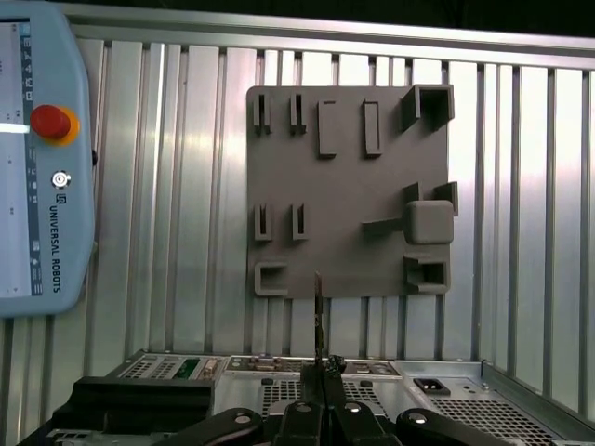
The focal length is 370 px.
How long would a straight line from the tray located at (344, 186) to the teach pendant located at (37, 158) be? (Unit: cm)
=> about 29 centimetres
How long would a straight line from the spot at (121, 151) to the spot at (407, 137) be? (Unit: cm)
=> about 29 centimetres
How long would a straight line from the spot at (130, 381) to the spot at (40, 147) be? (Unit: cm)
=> about 24 centimetres
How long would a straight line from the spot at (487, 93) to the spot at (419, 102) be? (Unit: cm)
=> about 9 centimetres
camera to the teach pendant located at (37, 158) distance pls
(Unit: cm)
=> about 34 centimetres
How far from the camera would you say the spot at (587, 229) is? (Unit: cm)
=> about 39 centimetres
